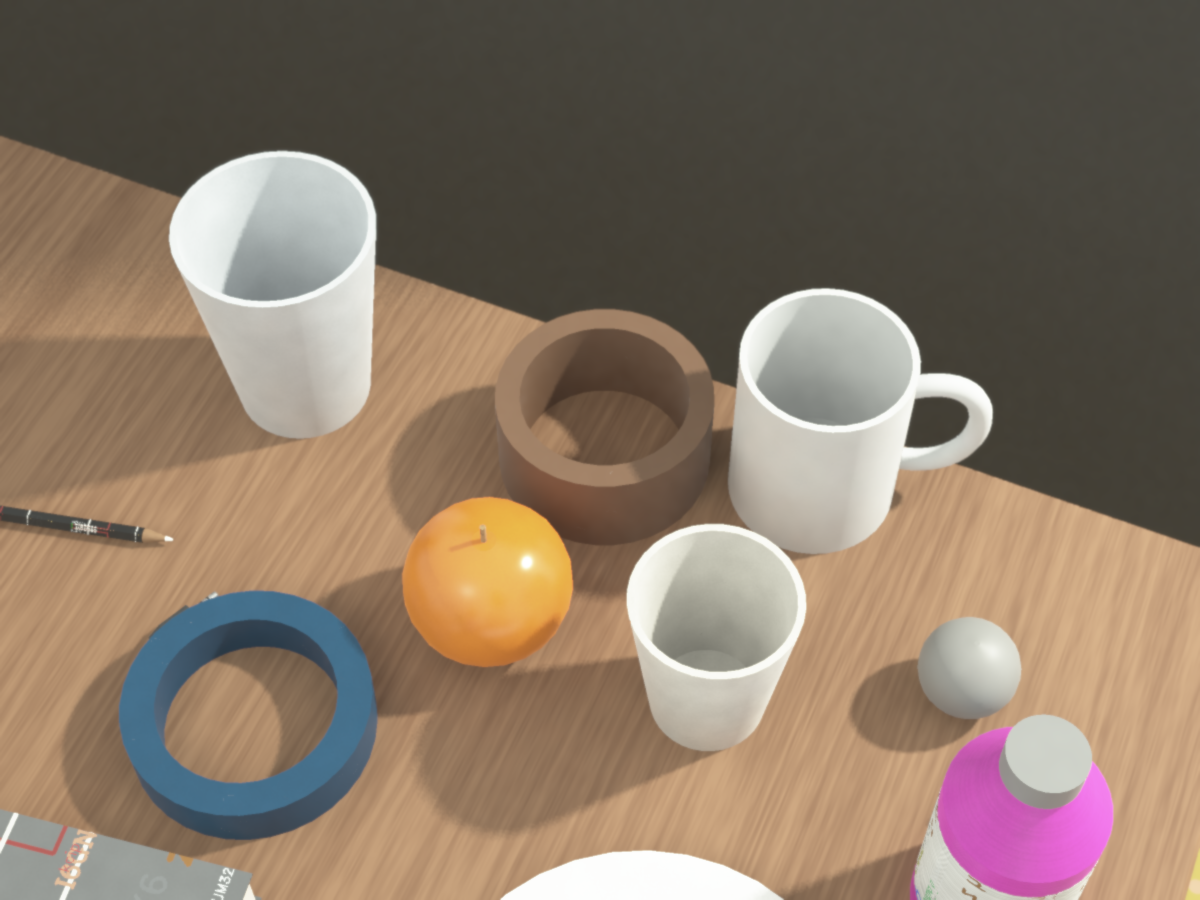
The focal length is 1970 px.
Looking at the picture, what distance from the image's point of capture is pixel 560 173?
127.1cm

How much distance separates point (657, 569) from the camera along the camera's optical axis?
79.8cm

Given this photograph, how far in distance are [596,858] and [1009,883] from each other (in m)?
0.169

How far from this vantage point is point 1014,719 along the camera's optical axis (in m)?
0.840

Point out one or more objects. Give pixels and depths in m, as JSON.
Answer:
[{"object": "cup", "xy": [713, 627], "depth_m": 0.843}]

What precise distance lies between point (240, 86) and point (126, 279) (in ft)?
1.298

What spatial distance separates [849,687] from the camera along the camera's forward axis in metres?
0.849

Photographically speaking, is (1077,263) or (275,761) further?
(1077,263)

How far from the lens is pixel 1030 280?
3.836 ft

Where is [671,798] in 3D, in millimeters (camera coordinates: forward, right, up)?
(820, 30, -145)

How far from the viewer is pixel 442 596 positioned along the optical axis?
80.9cm

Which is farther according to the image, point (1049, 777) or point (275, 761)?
point (275, 761)

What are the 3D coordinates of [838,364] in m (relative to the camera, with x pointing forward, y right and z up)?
(0.889, 0.108, 0.039)

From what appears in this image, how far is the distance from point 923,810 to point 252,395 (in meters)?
0.350

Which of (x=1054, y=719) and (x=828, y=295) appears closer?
(x=1054, y=719)

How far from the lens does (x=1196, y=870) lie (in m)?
1.681

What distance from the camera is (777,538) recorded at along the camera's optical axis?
88.5cm

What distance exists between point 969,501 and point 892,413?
10.8 centimetres
